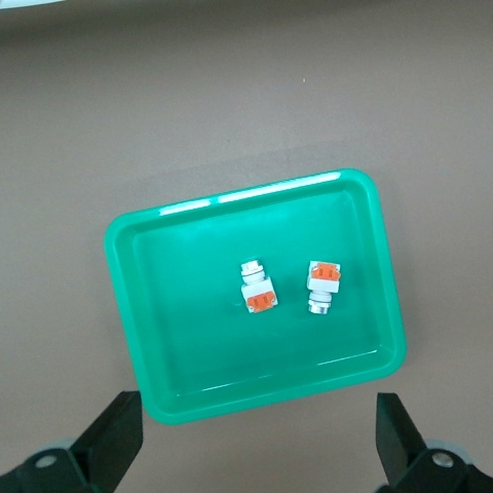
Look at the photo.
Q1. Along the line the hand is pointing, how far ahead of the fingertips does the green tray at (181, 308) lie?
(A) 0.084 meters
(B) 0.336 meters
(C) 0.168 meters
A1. (B)

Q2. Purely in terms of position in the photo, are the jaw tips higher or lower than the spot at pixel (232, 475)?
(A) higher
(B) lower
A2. (A)

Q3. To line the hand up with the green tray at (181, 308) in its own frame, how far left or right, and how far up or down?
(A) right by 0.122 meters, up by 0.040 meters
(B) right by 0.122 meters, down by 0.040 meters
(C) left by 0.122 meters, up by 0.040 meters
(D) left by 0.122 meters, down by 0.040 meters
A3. (D)

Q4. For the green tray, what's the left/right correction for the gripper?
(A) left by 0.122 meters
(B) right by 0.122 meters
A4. (A)

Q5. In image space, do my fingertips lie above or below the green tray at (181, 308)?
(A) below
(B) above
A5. (A)

